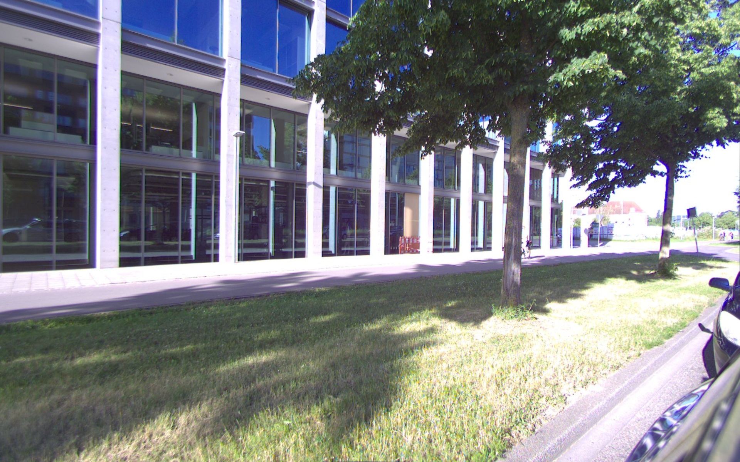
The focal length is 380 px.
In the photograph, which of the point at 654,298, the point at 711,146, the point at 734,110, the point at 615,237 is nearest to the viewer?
the point at 654,298

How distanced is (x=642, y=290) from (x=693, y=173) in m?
6.54

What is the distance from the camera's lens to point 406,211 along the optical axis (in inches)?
900

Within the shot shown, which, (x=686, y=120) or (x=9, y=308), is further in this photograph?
(x=686, y=120)

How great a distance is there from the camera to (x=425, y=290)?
8766mm

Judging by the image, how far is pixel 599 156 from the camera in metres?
13.2

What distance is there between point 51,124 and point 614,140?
18767 mm

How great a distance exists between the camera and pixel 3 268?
458 inches

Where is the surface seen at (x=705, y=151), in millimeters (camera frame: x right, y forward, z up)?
(11553, 13004, 2449)

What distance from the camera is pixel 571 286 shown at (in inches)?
378

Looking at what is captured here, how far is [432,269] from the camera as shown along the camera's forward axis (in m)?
13.5

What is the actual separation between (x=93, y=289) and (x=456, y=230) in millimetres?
21569

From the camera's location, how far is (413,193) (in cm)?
2323

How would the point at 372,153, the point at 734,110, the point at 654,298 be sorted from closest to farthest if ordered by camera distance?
the point at 654,298 → the point at 734,110 → the point at 372,153

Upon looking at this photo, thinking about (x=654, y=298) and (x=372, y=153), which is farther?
(x=372, y=153)

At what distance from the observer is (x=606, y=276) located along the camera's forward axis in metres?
11.8

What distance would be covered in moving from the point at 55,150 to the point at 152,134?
14.3 metres

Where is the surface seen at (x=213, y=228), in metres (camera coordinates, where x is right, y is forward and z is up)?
(-6.16, 15.58, -0.10)

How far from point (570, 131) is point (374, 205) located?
895cm

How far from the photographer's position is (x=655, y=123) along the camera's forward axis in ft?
35.0

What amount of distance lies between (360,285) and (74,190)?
33.7 ft

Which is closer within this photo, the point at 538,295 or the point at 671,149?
the point at 538,295

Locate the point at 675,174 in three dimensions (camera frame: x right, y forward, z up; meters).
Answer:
(10.47, 12.92, 1.68)
